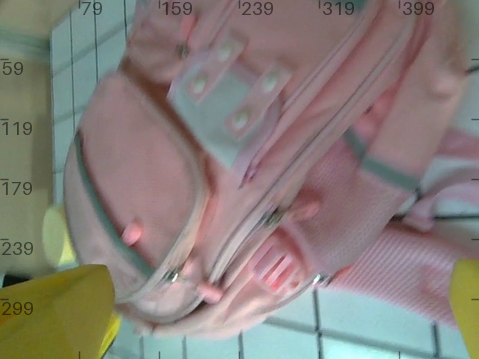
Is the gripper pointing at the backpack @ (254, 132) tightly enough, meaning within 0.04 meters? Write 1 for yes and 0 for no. 1
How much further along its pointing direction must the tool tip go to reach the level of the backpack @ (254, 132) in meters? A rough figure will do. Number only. 0.15
